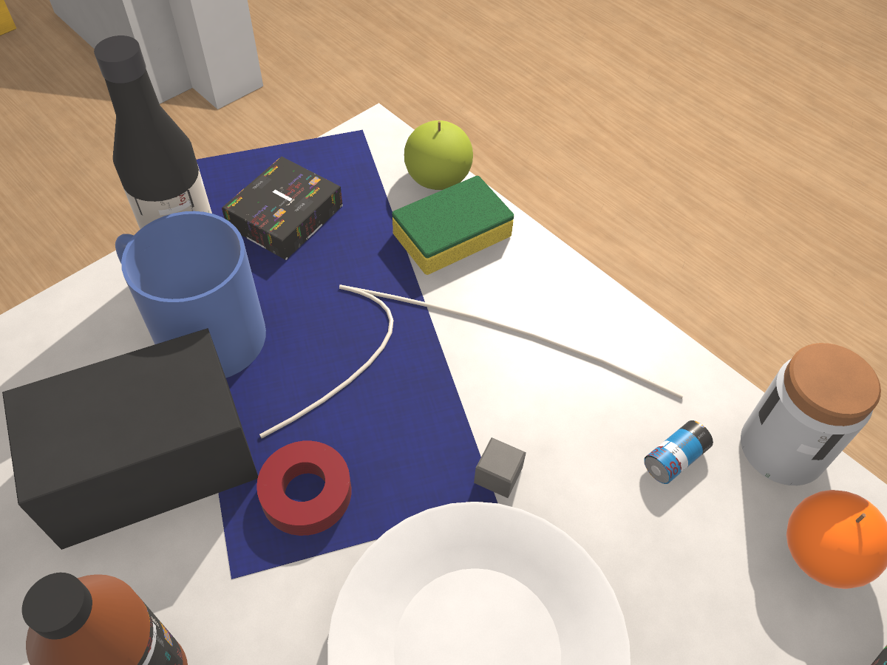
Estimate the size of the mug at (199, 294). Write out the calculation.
True size ≈ 13.7 cm
Opposite edges: (164, 215), (235, 373)
Apparent size = √((235 - 164)² + (373 - 215)²) = 173 px
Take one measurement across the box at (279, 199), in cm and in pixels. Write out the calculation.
True size ≈ 7.9 cm
Opposite edges: (257, 176), (312, 233)
Apparent size = √((312 - 257)² + (233 - 176)²) = 79 px
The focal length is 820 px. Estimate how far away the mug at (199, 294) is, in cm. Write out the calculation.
Distance = focal length · true size / apparent size = 820 · 13.7 / 173 = 64.9 cm
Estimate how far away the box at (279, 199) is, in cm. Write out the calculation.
Distance = focal length · true size / apparent size = 820 · 7.9 / 79 = 82.0 cm
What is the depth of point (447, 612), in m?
0.568
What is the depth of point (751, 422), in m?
0.630
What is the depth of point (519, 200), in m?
1.701
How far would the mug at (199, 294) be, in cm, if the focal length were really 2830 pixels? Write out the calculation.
Distance = focal length · true size / apparent size = 2830 · 13.7 / 173 = 224.1 cm
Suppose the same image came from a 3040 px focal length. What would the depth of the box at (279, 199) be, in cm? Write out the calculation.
Distance = focal length · true size / apparent size = 3040 · 7.9 / 79 = 304.0 cm
